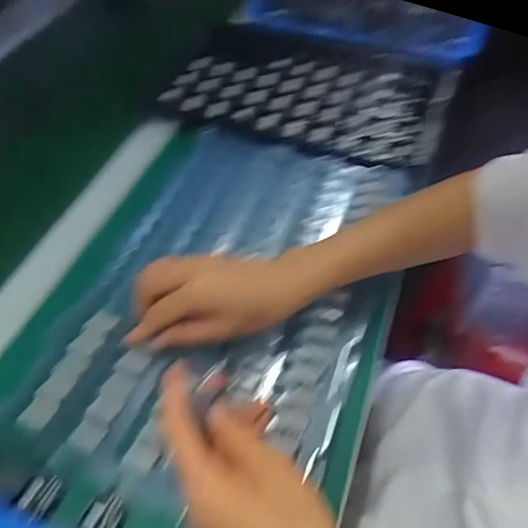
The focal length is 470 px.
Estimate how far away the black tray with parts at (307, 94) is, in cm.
57.5
